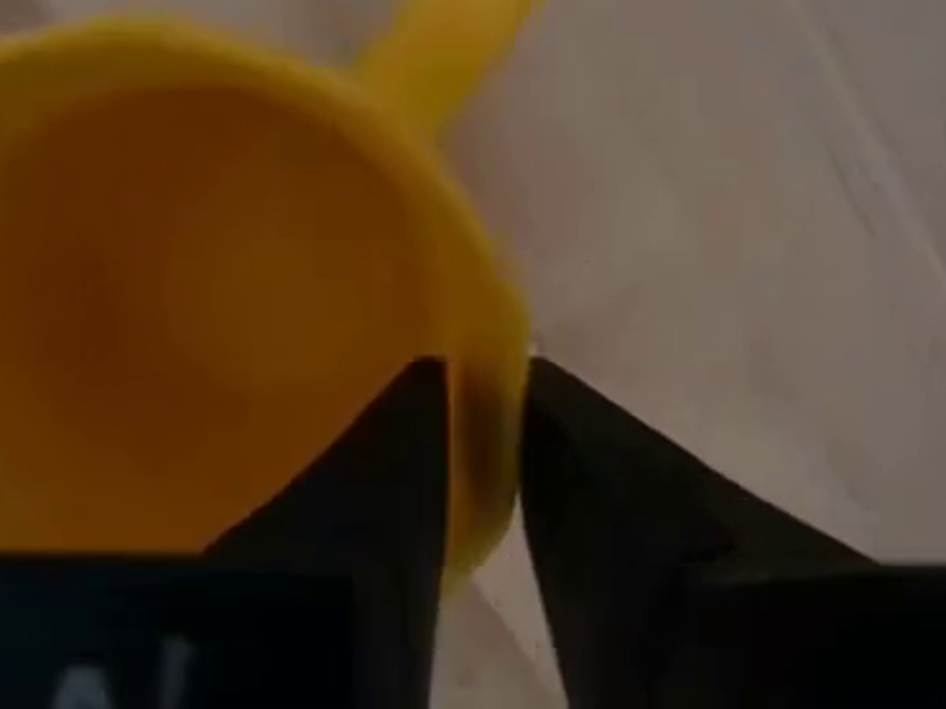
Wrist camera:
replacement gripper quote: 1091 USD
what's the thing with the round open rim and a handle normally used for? It's normally used for holding drinks.
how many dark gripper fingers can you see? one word Two
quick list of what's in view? yellow cup with a handle, dark gripper fingers, pale surface
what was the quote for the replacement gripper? The replacement gripper was quoted at 1091 USD.
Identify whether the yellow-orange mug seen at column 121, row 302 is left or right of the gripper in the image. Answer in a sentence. The side of the gripper that the yellow-orange mug seen at column 121, row 302 is on is the left.
